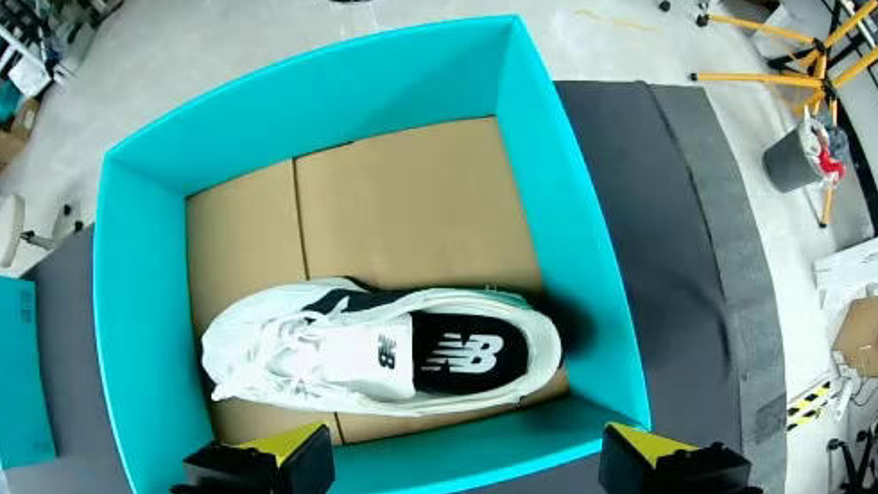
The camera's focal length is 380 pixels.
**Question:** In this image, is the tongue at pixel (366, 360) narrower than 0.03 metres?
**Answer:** no

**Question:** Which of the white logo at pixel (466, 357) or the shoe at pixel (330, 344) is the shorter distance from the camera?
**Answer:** shoe

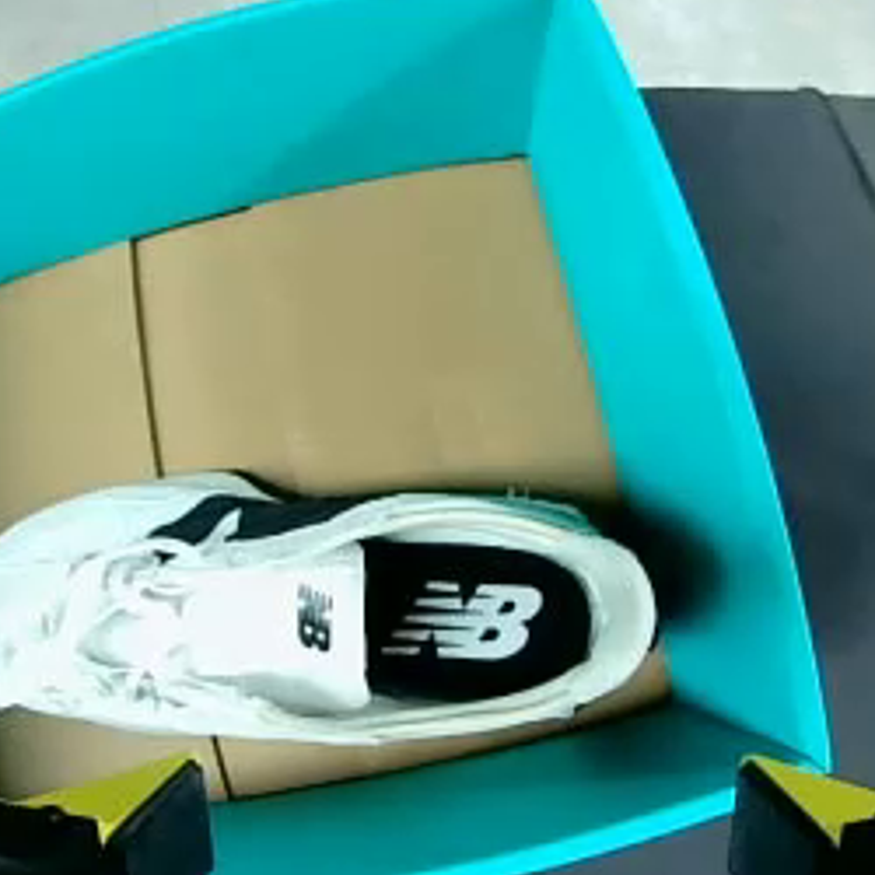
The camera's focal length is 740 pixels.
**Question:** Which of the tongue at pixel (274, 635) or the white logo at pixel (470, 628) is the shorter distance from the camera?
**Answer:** tongue

